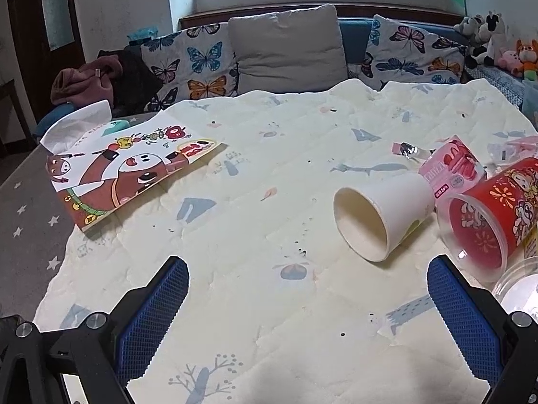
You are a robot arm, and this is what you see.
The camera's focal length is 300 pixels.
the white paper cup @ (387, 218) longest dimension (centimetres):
9.8
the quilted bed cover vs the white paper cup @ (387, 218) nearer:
quilted bed cover
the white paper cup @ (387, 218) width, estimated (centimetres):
5.9
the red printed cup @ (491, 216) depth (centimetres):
19.6
